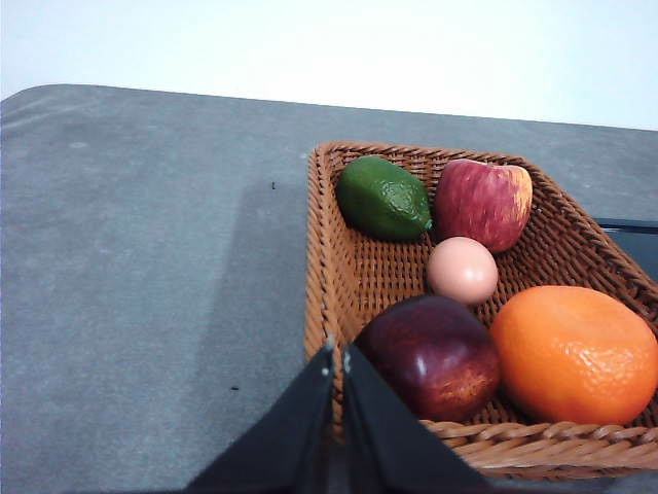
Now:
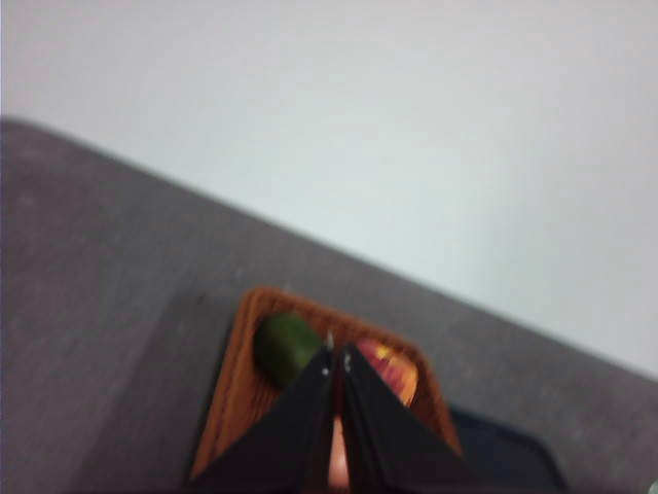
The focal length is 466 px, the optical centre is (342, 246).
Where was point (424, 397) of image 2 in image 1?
[547, 202]
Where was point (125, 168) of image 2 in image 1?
[162, 97]
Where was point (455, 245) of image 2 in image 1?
[533, 60]
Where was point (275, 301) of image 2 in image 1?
[345, 150]
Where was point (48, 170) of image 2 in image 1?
[90, 116]
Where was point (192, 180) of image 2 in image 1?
[229, 88]
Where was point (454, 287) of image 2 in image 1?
[544, 111]
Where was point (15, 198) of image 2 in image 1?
[66, 145]
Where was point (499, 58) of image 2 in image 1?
out of view
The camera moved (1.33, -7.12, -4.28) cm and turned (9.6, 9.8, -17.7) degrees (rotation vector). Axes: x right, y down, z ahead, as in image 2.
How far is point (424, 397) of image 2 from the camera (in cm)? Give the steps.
Same point in image 1: (547, 202)
Lens distortion: small
Without the rotation = (547, 202) rotated by (-9.6, -9.8, 17.7) degrees = (452, 329)
Parallax in y = 329 - 397 = -68 px
Pixels from centre = 329 - 246 = 83 px
Depth = (focal length · move down - pixels from centre · move ahead) / parallax = (466 · (-7.12) - 83 · (-4.28)) / (-68) = (-3317.92 - (-355.24)) / (-68) = -2962.68 / (-68) = 43.6 cm
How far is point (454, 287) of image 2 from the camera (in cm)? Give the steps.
Same point in image 1: (544, 111)
Lens distortion: small
Without the rotation = (544, 111) rotated by (-9.6, -9.8, 17.7) degrees = (470, 247)
Parallax in y = 247 - 287 = -40 px
Pixels from centre = 247 - 246 = 1 px
Depth = (focal length · move down - pixels from centre · move ahead) / parallax = (466 · (-7.12) - 1 · (-4.28)) / (-40) = (-3317.92 - (-4.28)) / (-40) = -3313.64 / (-40) = 82.8 cm
